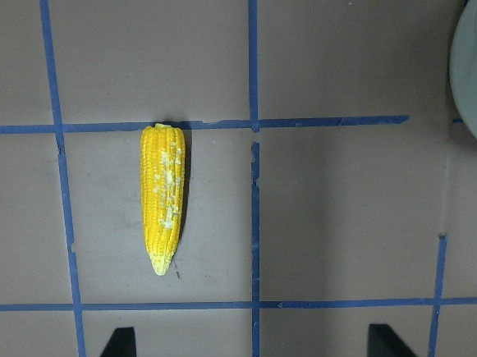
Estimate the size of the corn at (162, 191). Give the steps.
True span ≈ 18.1 cm
Edges: (162, 125), (162, 274)
Span in pixels = 274 - 125 = 149 px
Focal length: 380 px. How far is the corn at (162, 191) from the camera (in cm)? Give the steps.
Distance from the camera = focal length · true span / span in pixels = 380 · 18.1 / 149 = 46.2 cm
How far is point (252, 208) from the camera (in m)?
0.49
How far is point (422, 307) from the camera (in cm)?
51.5
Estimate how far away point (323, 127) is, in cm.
46.2
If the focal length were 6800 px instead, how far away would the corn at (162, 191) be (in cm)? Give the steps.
Distance from the camera = focal length · true span / span in pixels = 6800 · 18.1 / 149 = 826.0 cm
